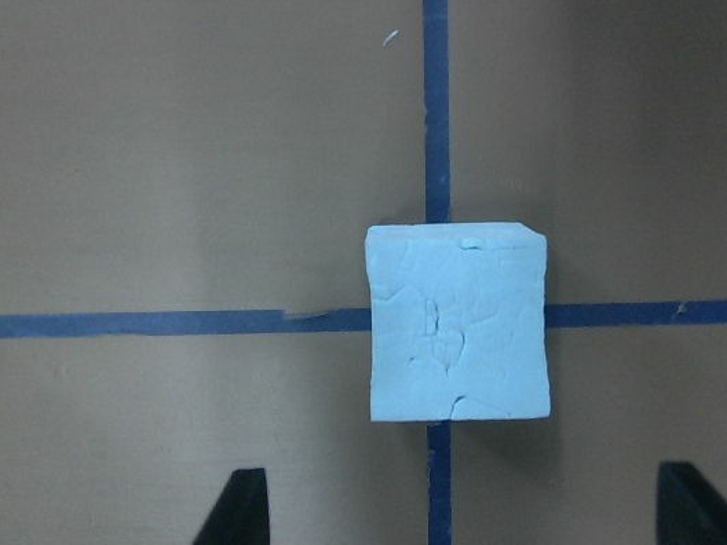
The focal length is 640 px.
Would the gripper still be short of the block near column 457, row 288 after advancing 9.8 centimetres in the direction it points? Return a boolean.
false
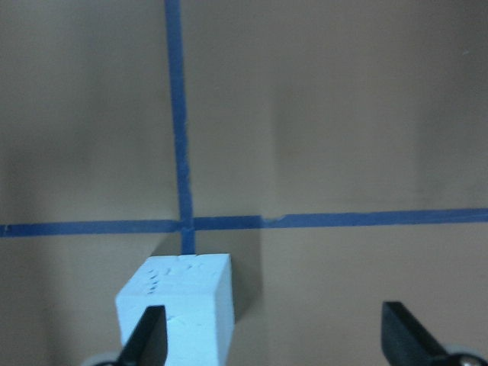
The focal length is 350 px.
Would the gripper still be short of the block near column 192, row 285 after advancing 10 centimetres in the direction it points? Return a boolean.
false
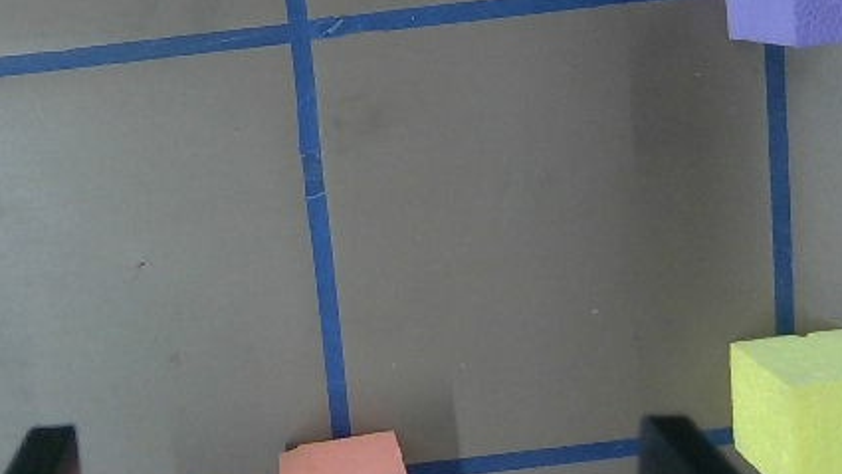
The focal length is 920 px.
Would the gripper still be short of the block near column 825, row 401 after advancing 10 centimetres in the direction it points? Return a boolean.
true
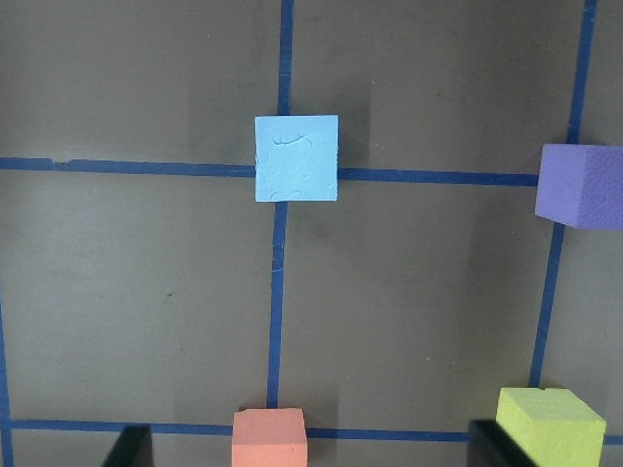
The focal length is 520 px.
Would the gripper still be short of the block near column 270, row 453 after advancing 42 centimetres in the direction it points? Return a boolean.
false
